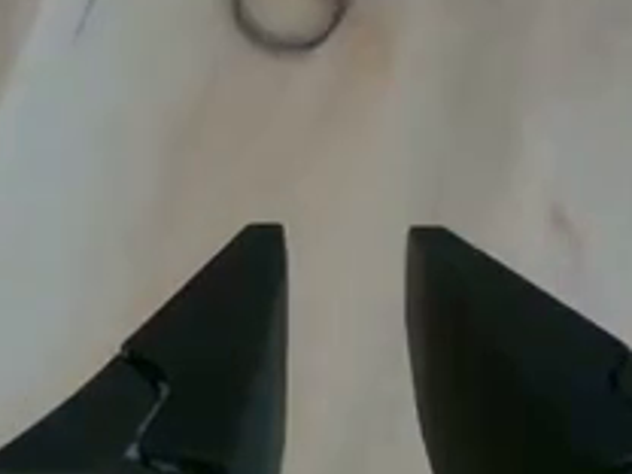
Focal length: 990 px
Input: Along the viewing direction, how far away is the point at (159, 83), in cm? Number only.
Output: 24.0
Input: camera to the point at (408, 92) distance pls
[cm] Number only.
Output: 25.9
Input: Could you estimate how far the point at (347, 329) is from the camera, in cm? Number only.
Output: 24.2
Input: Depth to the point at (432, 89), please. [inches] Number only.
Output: 10.3
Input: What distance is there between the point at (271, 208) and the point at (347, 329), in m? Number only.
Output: 0.034
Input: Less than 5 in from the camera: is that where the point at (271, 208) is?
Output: Nope
